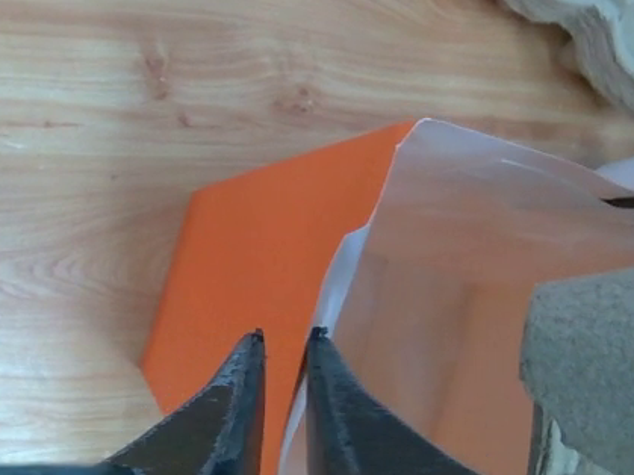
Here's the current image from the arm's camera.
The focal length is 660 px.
From the viewpoint of this photo, the point at (386, 34) is 439mm away.
Seen from the camera, the point at (525, 133) lies at a depth of 477mm.
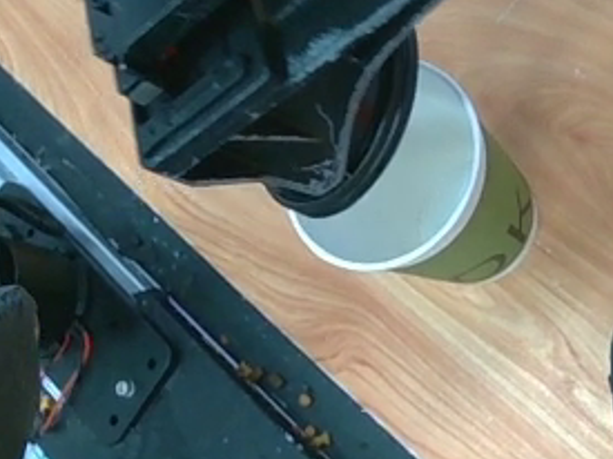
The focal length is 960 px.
From the viewpoint of this photo, the point at (324, 23) is 245mm away.
Seen from the camera, the point at (148, 103) lies at a depth of 272mm.
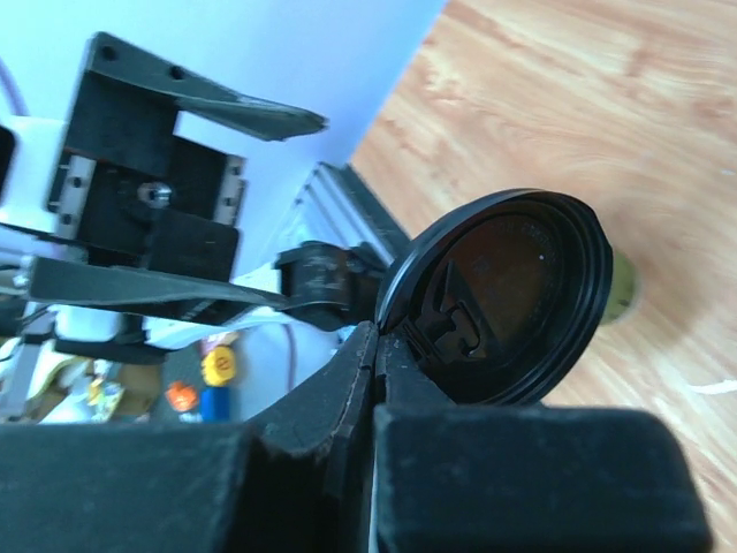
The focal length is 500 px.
From the viewpoint of this photo, the point at (434, 35) is 663mm away.
Seen from the camera, the point at (715, 267) lies at a depth of 351mm.
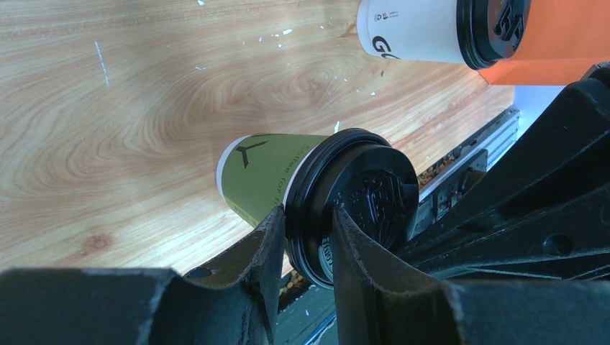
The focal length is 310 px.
From the viewpoint of this photo, the point at (409, 285) is 66mm away.
Seen from the camera, the point at (530, 272) lies at a depth of 143mm.
